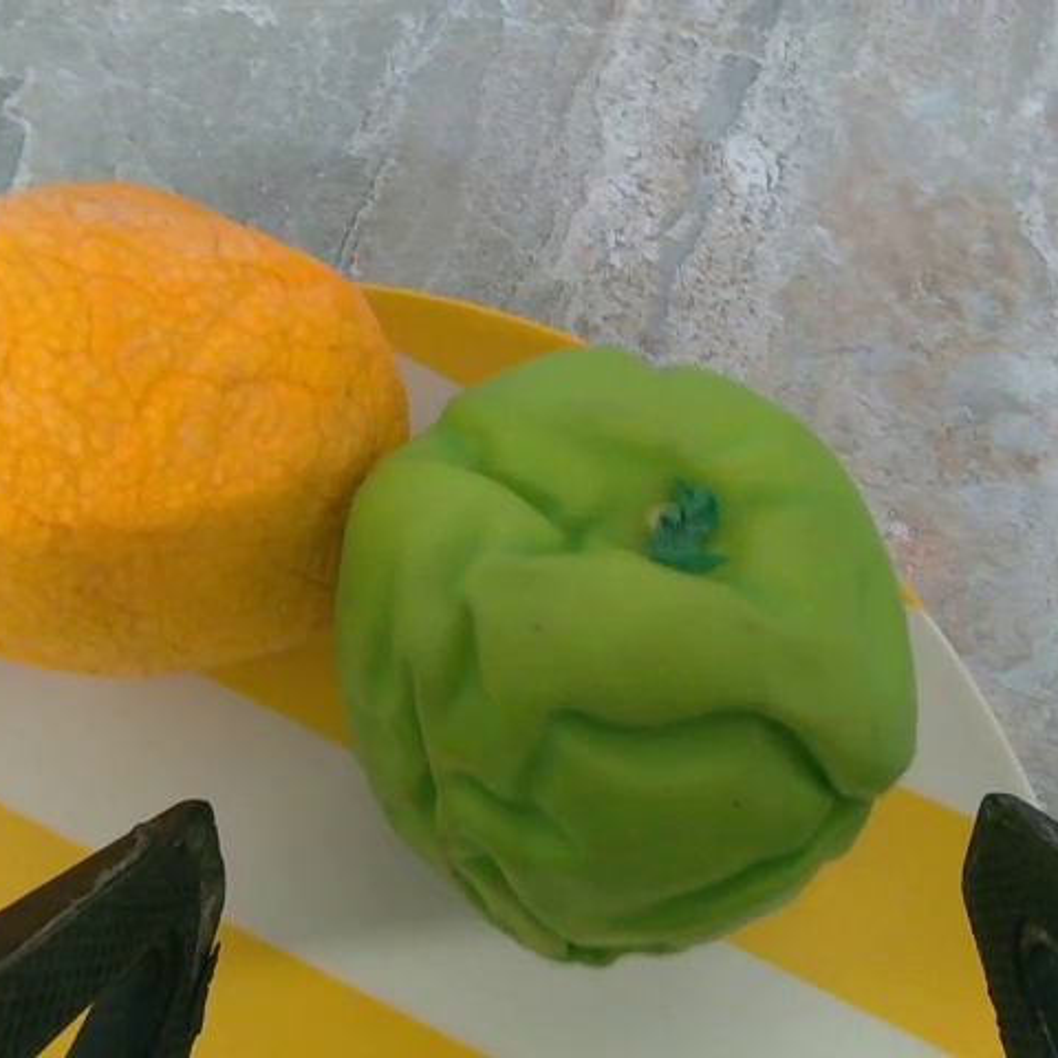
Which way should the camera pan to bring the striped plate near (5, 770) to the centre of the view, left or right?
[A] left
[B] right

A

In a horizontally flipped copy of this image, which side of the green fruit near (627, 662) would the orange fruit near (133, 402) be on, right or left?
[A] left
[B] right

B

